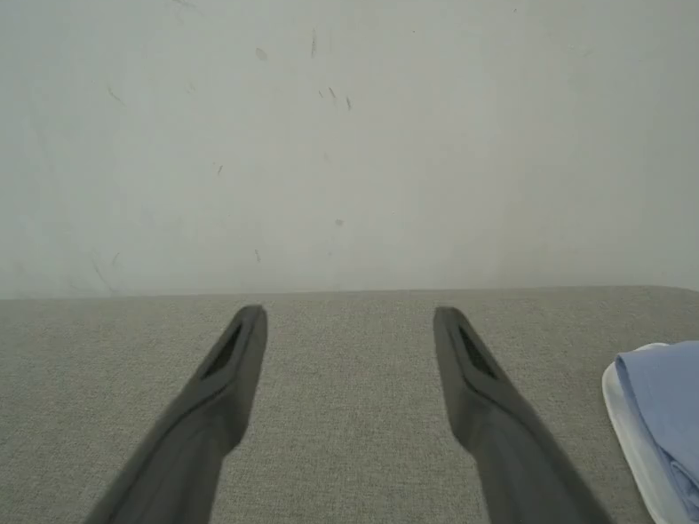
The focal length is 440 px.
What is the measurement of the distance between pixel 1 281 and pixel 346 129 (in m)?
0.640

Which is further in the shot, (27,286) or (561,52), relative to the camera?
(27,286)

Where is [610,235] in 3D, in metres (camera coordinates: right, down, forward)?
(0.337, -0.034, 0.559)

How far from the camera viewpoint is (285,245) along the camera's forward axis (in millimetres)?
623

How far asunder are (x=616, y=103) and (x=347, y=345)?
1.348 ft

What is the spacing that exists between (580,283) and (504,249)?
117mm

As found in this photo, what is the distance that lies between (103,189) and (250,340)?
628mm

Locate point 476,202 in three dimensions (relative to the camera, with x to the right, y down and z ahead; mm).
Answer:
(163, -76, 562)

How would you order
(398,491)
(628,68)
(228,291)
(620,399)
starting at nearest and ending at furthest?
(398,491) < (620,399) < (628,68) < (228,291)

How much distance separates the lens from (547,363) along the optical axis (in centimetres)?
34.3

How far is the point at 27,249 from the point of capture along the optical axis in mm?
684

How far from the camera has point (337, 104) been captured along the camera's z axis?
1.729 feet

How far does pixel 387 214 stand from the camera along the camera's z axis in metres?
0.584

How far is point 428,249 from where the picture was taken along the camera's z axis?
1.966 feet

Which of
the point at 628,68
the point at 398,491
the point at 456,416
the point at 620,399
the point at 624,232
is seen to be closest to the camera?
the point at 456,416

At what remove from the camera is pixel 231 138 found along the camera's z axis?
562mm

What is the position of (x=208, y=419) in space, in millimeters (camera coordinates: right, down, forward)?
(-24, 27, 75)

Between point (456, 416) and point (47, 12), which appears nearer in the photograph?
point (456, 416)

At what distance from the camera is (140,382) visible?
0.356m

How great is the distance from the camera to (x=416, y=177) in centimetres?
55.7

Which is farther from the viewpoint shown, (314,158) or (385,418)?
(314,158)

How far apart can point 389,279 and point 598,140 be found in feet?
1.028

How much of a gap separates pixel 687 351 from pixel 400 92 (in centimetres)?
38.2
